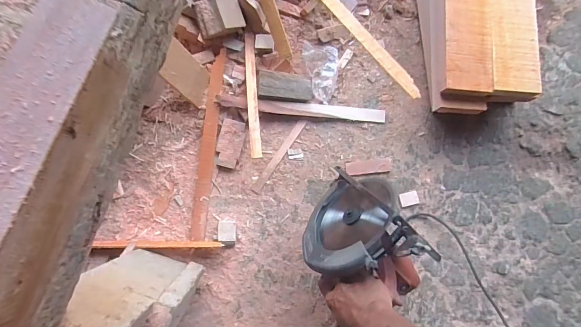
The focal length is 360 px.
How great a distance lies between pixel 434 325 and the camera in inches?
32.93

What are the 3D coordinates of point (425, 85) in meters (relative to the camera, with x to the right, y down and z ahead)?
(0.343, -0.200, 0.919)

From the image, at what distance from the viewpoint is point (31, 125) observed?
0.441 feet

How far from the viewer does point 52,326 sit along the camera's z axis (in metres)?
0.21

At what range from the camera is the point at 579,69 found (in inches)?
37.39

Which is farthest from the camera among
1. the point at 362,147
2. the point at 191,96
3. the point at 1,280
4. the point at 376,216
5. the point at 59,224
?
the point at 362,147

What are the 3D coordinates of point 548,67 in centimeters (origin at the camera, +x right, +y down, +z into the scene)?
(67.5, -25.1, 95.5)

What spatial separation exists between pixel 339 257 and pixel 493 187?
0.54 metres

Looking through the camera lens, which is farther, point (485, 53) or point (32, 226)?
point (485, 53)

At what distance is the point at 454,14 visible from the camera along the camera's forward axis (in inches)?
31.15

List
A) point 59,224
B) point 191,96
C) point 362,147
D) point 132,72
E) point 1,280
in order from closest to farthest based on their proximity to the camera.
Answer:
point 1,280 → point 59,224 → point 132,72 → point 191,96 → point 362,147

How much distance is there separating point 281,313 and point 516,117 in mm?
761

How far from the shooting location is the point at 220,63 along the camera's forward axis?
83.3cm

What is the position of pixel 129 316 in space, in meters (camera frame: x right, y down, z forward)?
(-0.198, 0.187, 0.435)

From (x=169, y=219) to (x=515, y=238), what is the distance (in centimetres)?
82.2

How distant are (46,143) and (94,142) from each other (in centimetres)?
4.3

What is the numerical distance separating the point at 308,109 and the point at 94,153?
69.6cm

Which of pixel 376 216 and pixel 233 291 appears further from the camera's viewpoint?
pixel 233 291

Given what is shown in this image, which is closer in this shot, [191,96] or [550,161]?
[191,96]

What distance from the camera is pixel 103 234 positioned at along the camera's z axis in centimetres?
76.2

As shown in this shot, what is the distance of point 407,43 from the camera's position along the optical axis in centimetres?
93.4

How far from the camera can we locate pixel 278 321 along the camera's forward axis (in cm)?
81.0

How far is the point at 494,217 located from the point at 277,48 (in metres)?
0.67
